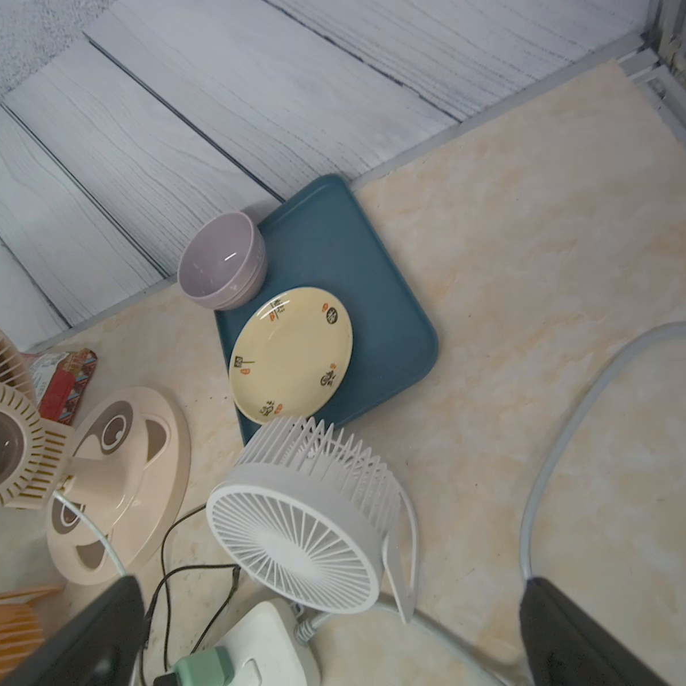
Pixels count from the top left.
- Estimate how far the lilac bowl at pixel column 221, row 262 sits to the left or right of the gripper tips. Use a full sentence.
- The left-right offset of the lilac bowl at pixel column 221, row 262 with respect to the end effector is 5.8 inches left.
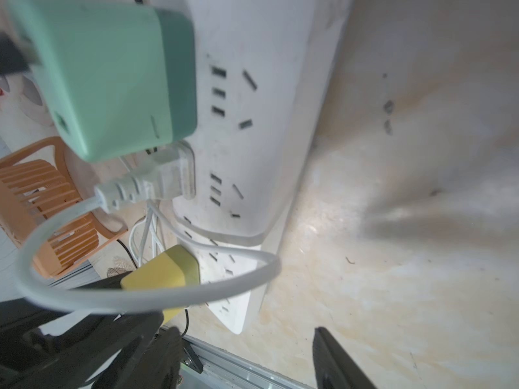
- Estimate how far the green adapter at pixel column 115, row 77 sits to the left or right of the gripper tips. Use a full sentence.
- The left-right offset of the green adapter at pixel column 115, row 77 with respect to the end effector is 1.6 inches left.
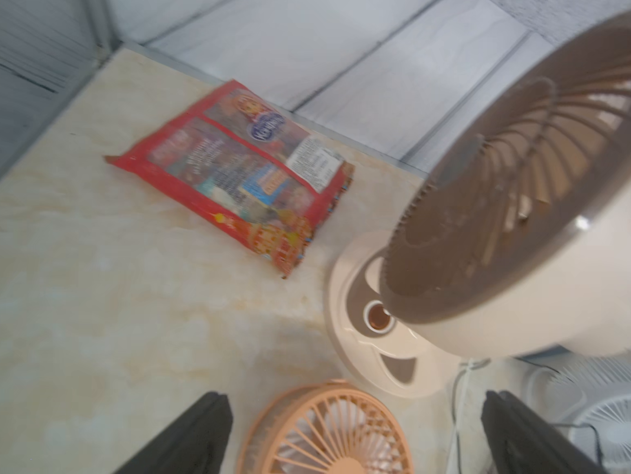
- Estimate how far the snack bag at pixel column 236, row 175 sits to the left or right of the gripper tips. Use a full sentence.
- The left-right offset of the snack bag at pixel column 236, row 175 with respect to the end effector is 5.1 inches left.
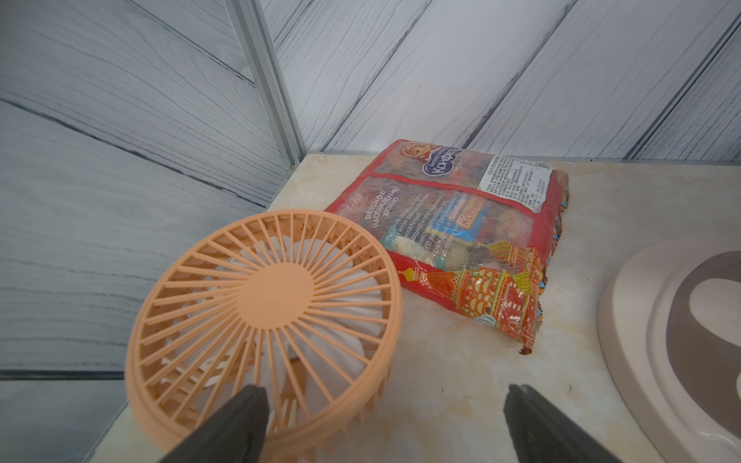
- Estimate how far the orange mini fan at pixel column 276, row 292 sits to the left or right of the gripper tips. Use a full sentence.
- The left-right offset of the orange mini fan at pixel column 276, row 292 with respect to the end effector is 2.1 inches left.
